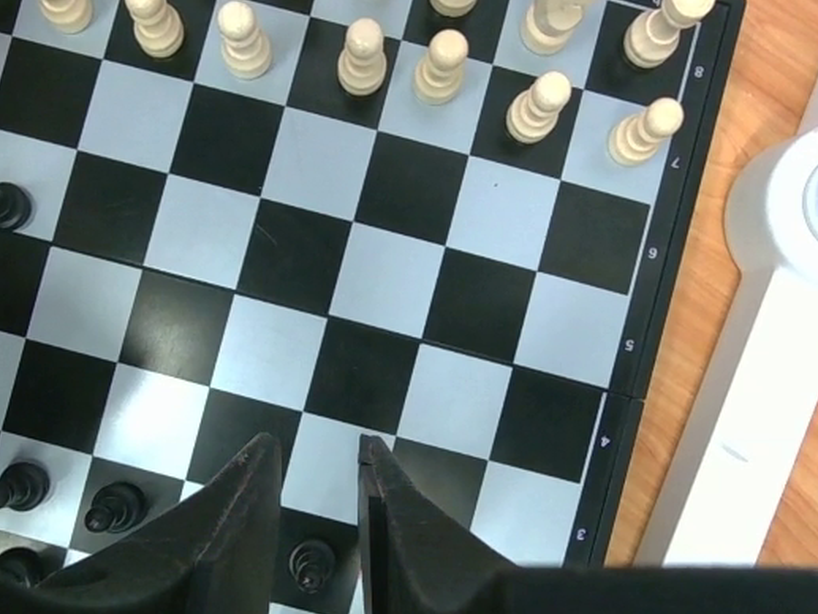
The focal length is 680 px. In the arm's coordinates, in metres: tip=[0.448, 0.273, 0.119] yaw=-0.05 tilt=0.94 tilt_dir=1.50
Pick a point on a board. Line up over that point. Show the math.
Board: pixel (310, 268)
Spot straight below the gripper: (322, 439)
Error right in the image: about -0.004 m
Error up in the image: about 0.057 m
Image right, in the arm's axes = (cos(yaw), sin(yaw)) = (cos(-0.05), sin(-0.05)) = (0.999, -0.050)
Image up, in the arm's axes = (-sin(yaw), cos(yaw)) = (0.050, 0.999)
Move = error right * image right + error up * image up = -0.004 * (0.999, -0.050) + 0.057 * (0.050, 0.999) = (-0.001, 0.057) m
Target = tip + move = (0.448, 0.273) + (-0.001, 0.057) = (0.447, 0.330) m
Distance to move = sqrt((-0.001)^2 + 0.057^2) = 0.057 m
Lined up already (within 0.02 m)? 0.057 >= 0.02, so no
